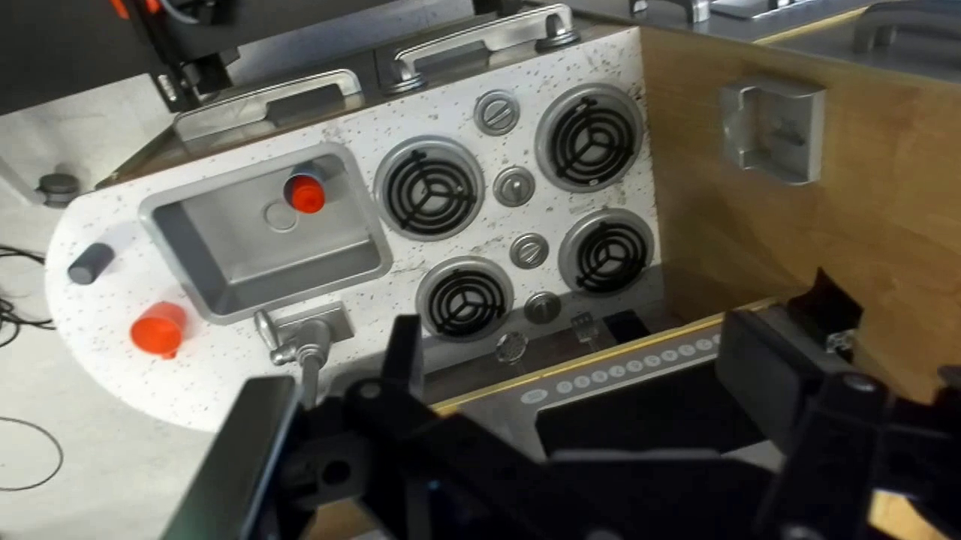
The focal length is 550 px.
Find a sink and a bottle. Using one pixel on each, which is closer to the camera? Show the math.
Sink: at (241, 240), depth ≈ 71.9 cm
Bottle: at (307, 194), depth ≈ 60.8 cm
Comparison: 60.8 < 71.9
Closer: bottle
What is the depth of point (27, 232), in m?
1.150
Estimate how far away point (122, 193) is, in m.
0.606
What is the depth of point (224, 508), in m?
0.082
